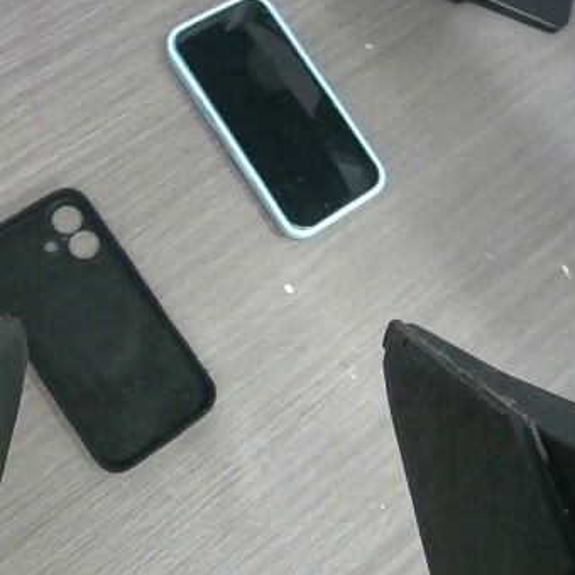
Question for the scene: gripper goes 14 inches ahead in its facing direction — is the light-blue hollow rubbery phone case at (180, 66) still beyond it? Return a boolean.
False

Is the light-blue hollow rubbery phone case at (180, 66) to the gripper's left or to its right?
left

